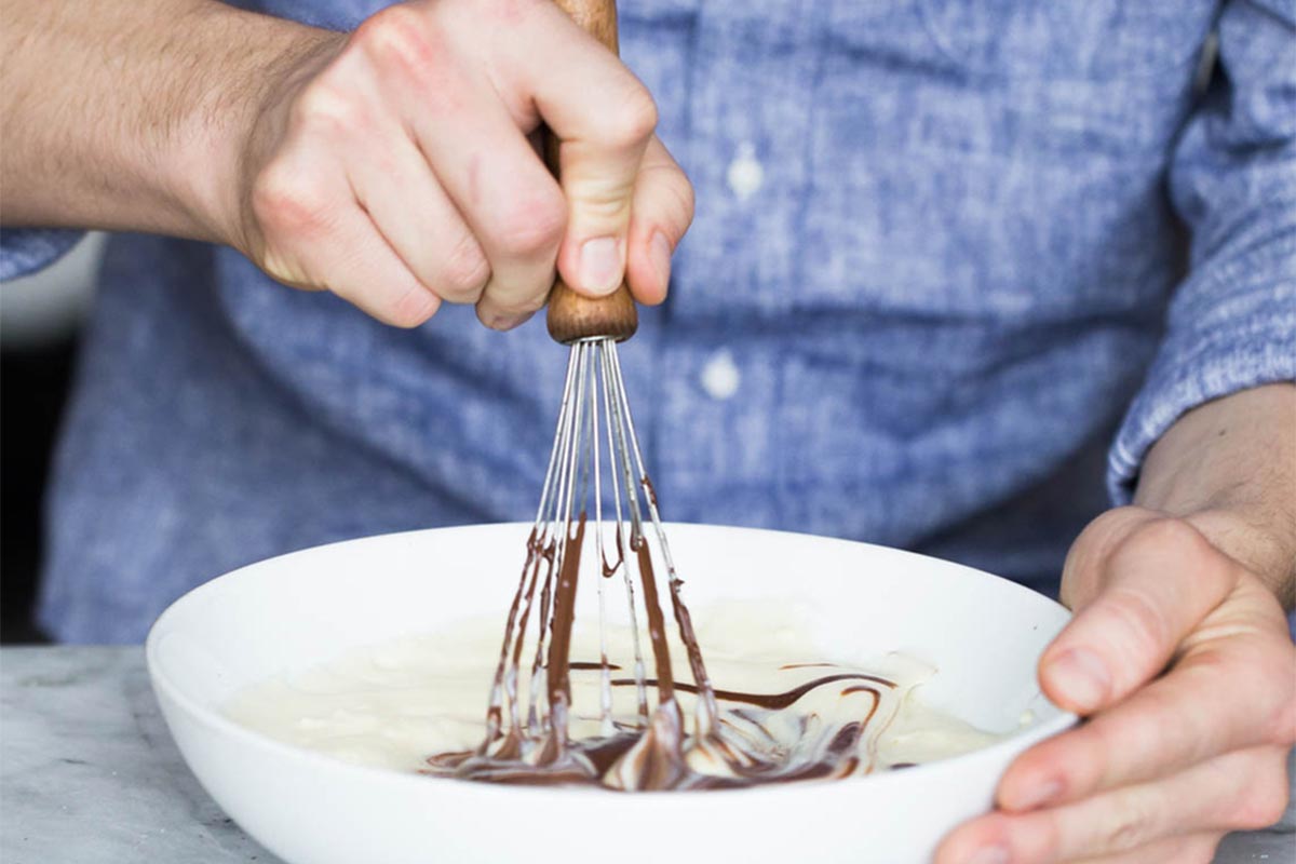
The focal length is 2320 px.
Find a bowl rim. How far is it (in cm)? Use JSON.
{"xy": [584, 794], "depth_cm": 59.4}
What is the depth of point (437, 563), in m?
0.844
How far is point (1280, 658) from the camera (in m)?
0.703
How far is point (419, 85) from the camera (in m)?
0.703
